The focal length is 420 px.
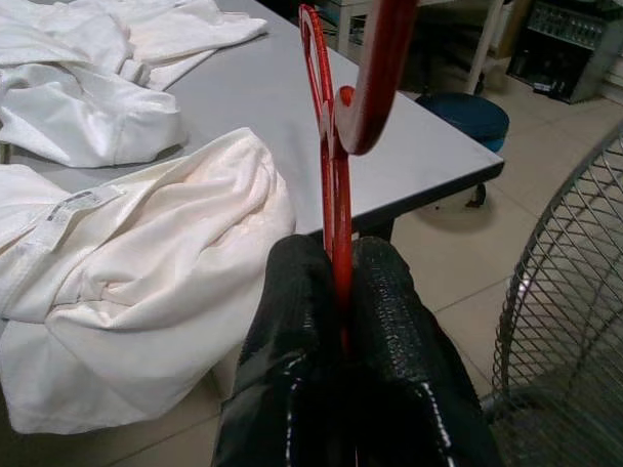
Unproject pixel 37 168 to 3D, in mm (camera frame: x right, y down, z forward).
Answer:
(-200, -47, 301)

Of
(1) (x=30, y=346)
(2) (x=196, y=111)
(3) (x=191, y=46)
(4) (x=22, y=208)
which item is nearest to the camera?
(1) (x=30, y=346)

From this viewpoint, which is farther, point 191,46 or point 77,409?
point 191,46

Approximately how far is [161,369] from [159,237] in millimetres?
76

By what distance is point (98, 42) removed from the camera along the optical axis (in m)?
0.393

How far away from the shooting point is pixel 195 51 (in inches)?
17.86

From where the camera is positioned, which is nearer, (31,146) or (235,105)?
(31,146)

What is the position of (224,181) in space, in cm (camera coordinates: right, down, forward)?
(-5.9, -3.5, 28.4)

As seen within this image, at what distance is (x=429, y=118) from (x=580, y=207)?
17.0 centimetres

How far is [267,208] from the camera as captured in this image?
27.2 cm

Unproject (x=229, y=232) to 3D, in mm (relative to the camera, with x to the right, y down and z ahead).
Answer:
(-50, 0, 254)

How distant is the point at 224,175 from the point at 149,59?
219mm

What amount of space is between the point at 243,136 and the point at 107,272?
145 millimetres

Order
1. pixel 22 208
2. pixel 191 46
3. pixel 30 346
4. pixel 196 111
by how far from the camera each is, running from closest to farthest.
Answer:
pixel 30 346 < pixel 22 208 < pixel 196 111 < pixel 191 46

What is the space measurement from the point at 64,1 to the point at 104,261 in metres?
0.540

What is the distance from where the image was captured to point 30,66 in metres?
0.318

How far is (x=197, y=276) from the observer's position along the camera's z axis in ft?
0.711

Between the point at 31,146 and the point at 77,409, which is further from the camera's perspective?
the point at 31,146

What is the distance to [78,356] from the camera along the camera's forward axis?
0.659 feet

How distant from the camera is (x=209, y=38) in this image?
0.473 meters

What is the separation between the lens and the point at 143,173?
0.278m

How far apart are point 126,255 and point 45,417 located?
0.089 metres

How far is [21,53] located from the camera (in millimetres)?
332
